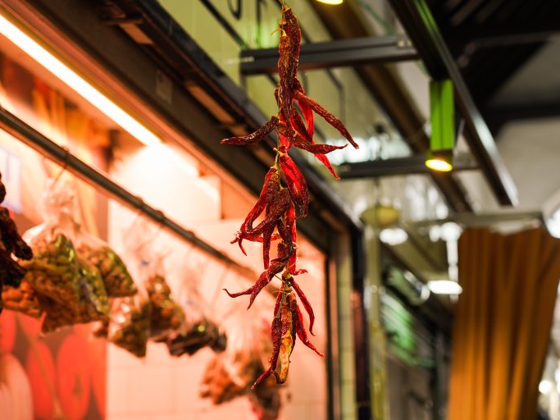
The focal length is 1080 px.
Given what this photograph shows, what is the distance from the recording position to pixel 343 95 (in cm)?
543

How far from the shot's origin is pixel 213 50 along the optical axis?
3627mm

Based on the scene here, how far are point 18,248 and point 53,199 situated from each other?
54cm

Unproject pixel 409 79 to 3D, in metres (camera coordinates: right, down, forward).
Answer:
(0.85, -0.86, 7.12)

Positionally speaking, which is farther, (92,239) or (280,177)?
(92,239)

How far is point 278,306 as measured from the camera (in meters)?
1.47

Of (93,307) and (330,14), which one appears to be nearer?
(93,307)

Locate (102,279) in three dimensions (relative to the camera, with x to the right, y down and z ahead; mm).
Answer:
(-495, 193, 3013)

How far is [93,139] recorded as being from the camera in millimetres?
4574

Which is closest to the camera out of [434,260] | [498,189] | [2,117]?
[2,117]

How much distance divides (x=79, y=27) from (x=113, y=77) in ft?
0.91

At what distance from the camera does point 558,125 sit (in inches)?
524

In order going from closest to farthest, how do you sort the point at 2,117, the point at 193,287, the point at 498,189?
the point at 2,117, the point at 193,287, the point at 498,189

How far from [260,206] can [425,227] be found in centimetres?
643

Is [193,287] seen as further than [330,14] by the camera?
No

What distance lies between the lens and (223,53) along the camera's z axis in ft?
12.2

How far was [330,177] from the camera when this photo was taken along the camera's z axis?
5039 mm

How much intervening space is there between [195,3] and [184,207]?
60.8 inches

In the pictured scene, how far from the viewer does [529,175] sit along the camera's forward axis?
13.4 meters

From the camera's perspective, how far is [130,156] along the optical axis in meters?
4.76

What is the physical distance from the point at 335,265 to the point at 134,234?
192cm

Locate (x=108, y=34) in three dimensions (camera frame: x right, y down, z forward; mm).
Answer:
(-480, -492, 3021)

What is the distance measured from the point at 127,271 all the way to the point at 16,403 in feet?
3.30
